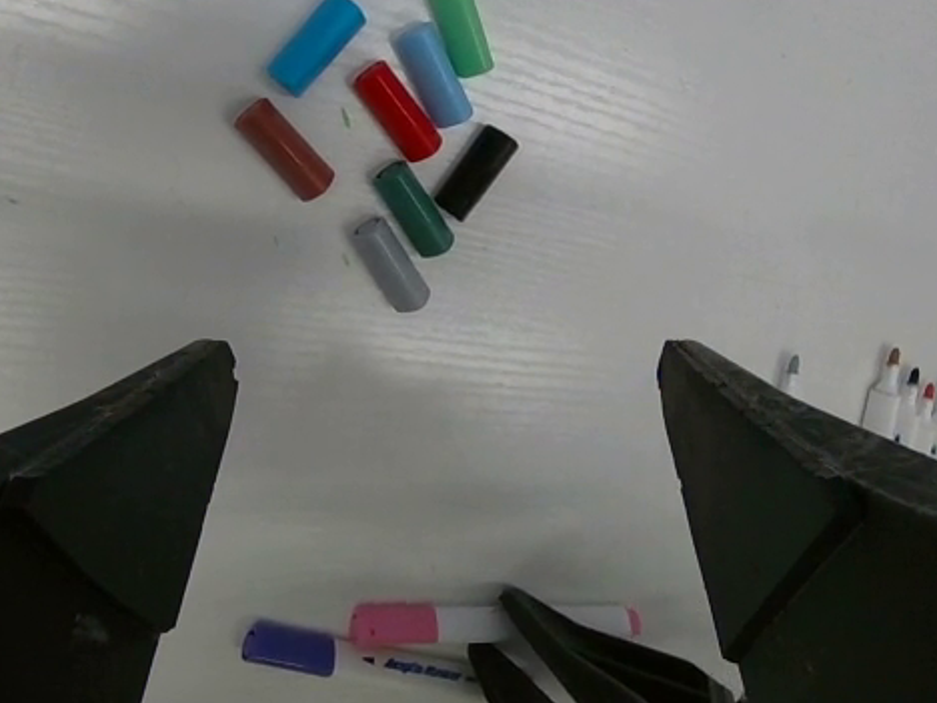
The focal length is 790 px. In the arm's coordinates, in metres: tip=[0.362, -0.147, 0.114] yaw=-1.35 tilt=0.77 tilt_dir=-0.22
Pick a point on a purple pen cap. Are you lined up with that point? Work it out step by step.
Purple pen cap: at (273, 643)
Going straight down, the gripper lands at: (332, 260)
Error right in the picture ≈ -0.026 m
Error up in the picture ≈ -0.128 m
Picture right, in the arm's axes = (cos(yaw), sin(yaw)) = (cos(-1.35), sin(-1.35)) = (0.219, -0.976)
Picture up, in the arm's axes = (-sin(yaw), cos(yaw)) = (0.976, 0.219)
Move = error right · picture right + error up · picture up = -0.026 · (0.219, -0.976) + (-0.128) · (0.976, 0.219) = (-0.131, -0.003) m
New position = tip + move = (0.362, -0.147) + (-0.131, -0.003) = (0.231, -0.150) m
Length of the move = √((-0.131)² + (-0.003)²) = 0.131 m
Lined up (within 0.02 m)? 0.131 ≥ 0.02, so no
